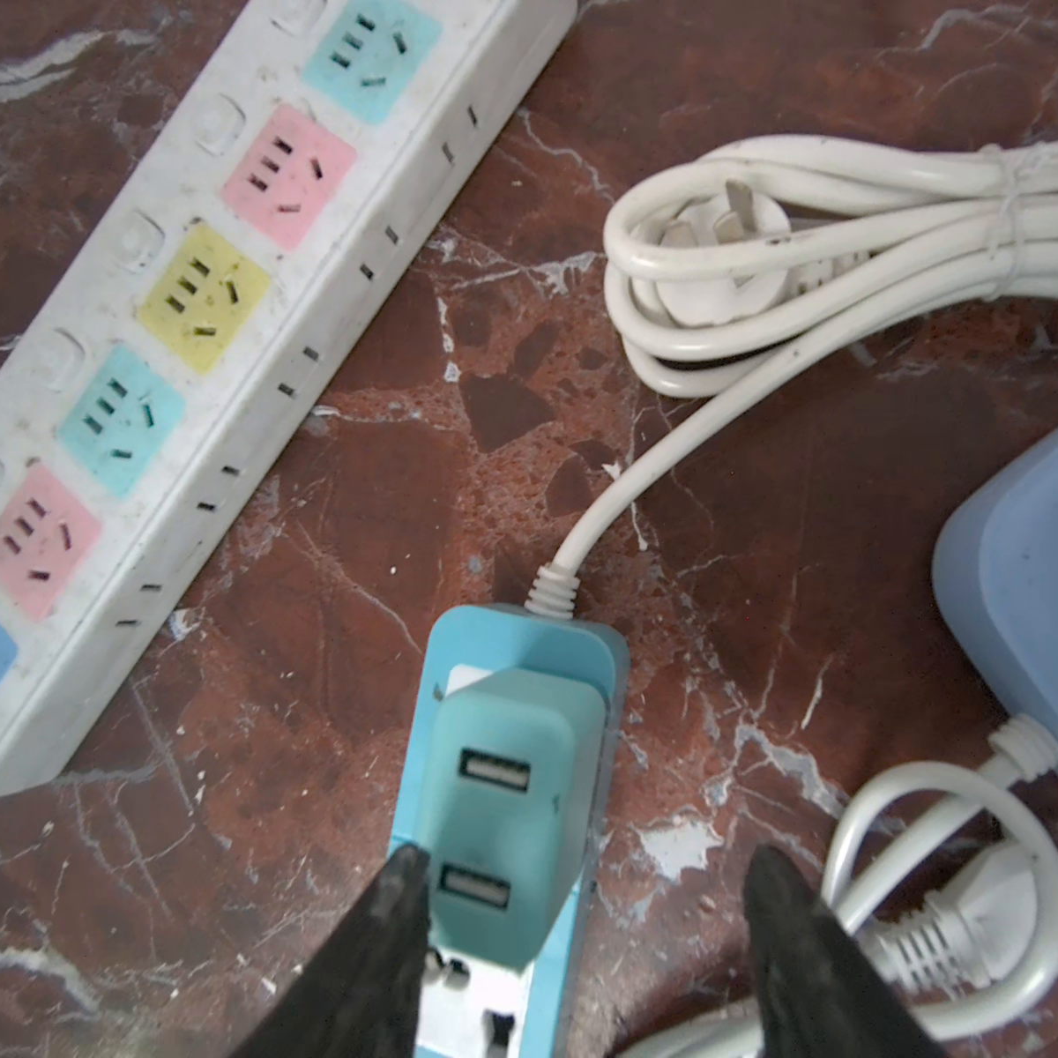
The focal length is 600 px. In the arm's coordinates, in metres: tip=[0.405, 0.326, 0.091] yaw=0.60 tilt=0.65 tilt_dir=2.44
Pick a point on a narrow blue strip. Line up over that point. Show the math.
Narrow blue strip: at (489, 631)
Where the gripper would land: (580, 857)
Offset right in the picture ≈ -0.030 m
Offset up in the picture ≈ 0.035 m
Picture right, in the arm's axes = (cos(yaw), sin(yaw)) = (cos(0.60), sin(0.60)) = (0.825, 0.565)
Picture up, in the arm's axes = (-sin(yaw), cos(yaw)) = (-0.565, 0.825)
Move = offset right · picture right + offset up · picture up = -0.030 · (0.825, 0.565) + 0.035 · (-0.565, 0.825) = (-0.045, 0.012) m
Goal = tip + move = (0.405, 0.326) + (-0.045, 0.012) = (0.360, 0.338) m
Distance to move = √((-0.045)² + 0.012²) = 0.047 m
Already lined up (within 0.02 m)? 0.047 ≥ 0.02, so no
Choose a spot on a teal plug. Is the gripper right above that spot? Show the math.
Teal plug: at (502, 796)
Where the gripper would land: (580, 857)
Offset right in the picture ≈ -0.013 m
Offset up in the picture ≈ 0.010 m
Picture right, in the arm's axes = (cos(yaw), sin(yaw)) = (cos(0.60), sin(0.60)) = (0.825, 0.565)
Picture up, in the arm's axes = (-sin(yaw), cos(yaw)) = (-0.565, 0.825)
Move = offset right · picture right + offset up · picture up = -0.013 · (0.825, 0.565) + 0.010 · (-0.565, 0.825) = (-0.016, 0.001) m
Goal = tip + move = (0.405, 0.326) + (-0.016, 0.001) = (0.389, 0.327) m
Distance to move = √((-0.016)² + 0.001²) = 0.016 m
Lined up (within 0.02 m)? 0.016 < 0.02, so yes
